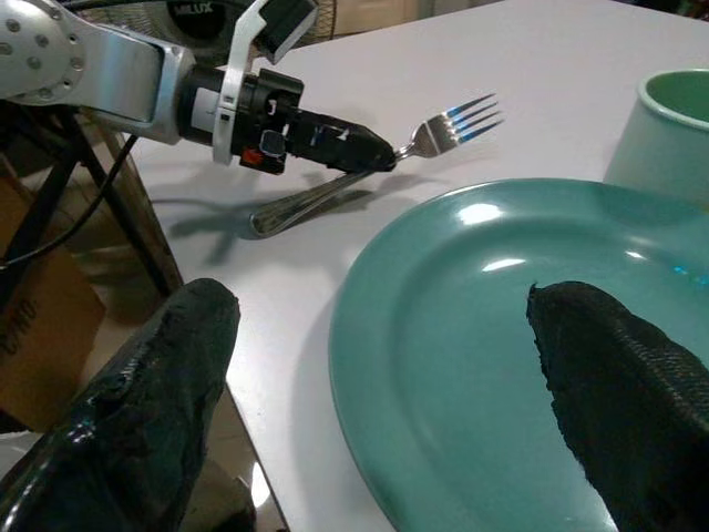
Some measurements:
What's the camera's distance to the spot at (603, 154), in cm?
about 32.3 cm

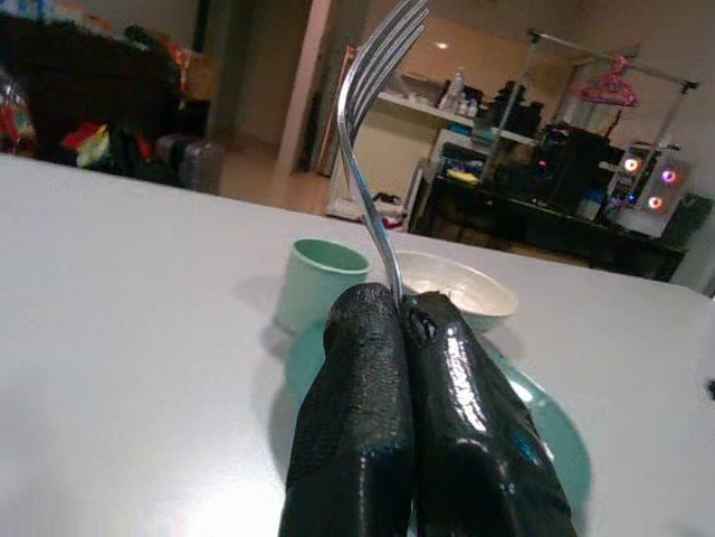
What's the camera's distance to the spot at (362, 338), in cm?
about 7.4 cm

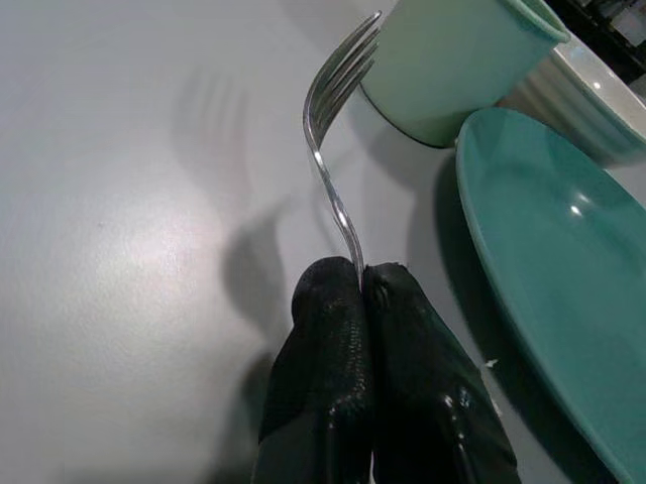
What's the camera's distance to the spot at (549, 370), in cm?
about 12.8 cm

